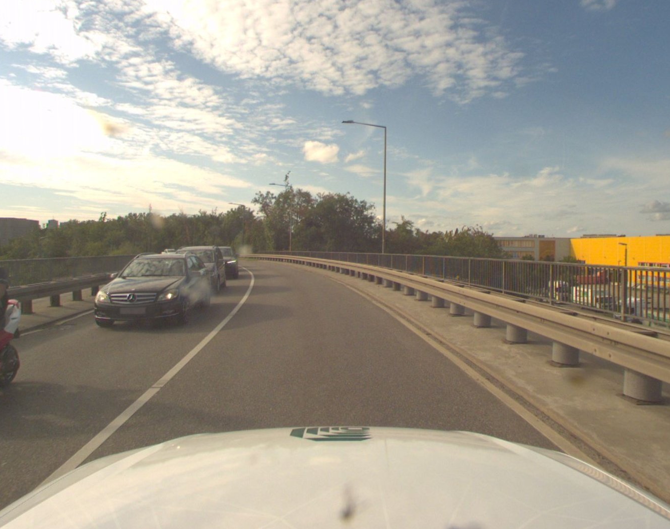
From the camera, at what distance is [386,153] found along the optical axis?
93.5ft

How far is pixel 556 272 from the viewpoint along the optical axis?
1116 cm

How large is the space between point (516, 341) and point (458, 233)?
65.1 m

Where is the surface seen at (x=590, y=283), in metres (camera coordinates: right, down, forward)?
(5.14, 0.36, 9.96)

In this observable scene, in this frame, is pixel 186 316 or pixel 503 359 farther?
pixel 186 316

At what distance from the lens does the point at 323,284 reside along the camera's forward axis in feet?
63.6

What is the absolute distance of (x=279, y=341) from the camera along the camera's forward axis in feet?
25.9

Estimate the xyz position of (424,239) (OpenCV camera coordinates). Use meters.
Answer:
(12.11, -3.30, 66.20)

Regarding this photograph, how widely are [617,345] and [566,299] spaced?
271 inches

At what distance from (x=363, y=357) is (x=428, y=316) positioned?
3.44 meters

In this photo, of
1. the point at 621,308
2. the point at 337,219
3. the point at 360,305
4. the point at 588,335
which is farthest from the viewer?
the point at 337,219

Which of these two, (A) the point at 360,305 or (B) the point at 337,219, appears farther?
(B) the point at 337,219

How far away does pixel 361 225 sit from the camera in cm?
5769

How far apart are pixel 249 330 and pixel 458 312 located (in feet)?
13.4

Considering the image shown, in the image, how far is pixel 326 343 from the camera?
7722 millimetres

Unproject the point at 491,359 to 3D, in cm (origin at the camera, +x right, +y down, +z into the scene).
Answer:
(195, 116, 617)

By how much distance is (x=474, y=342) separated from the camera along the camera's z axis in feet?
23.5

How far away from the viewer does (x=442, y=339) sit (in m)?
7.61

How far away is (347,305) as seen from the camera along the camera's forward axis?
1237 cm

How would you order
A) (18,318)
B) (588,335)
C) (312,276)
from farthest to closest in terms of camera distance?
(312,276) → (18,318) → (588,335)

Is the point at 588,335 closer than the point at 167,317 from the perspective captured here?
Yes

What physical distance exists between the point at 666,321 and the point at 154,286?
29.1ft

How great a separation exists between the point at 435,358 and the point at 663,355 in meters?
2.98
